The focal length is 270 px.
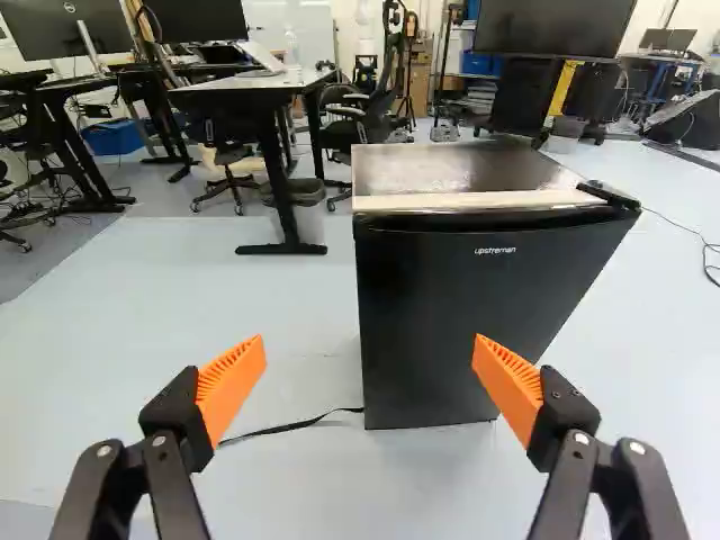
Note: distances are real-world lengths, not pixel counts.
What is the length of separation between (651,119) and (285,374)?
5.81 metres

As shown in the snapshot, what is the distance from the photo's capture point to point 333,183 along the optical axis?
2.46m

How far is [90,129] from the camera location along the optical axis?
10.668 ft

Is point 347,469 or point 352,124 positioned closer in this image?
point 347,469

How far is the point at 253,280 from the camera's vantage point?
1495 mm

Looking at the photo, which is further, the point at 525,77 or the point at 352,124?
the point at 525,77

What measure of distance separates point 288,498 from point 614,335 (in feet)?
4.66

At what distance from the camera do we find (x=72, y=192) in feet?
7.85

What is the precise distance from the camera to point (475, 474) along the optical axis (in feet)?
2.66

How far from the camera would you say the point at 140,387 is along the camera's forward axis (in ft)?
3.37

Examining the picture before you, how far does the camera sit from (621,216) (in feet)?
1.42

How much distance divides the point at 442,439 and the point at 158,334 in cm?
129.2

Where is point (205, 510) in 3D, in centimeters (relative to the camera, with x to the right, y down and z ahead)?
(-47.6, 65.5, 74.8)

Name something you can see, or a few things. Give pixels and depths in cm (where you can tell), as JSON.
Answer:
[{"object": "black monitor", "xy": [68, 28]}, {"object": "white tabletop", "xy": [254, 82]}, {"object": "fridge door", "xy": [450, 320], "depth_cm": 55.5}]

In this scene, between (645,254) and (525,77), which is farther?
(525,77)

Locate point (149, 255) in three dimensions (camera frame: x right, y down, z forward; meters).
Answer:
(-1.419, -0.164, 1.690)

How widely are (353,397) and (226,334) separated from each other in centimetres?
66.3

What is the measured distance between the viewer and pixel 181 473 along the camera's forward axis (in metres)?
0.09
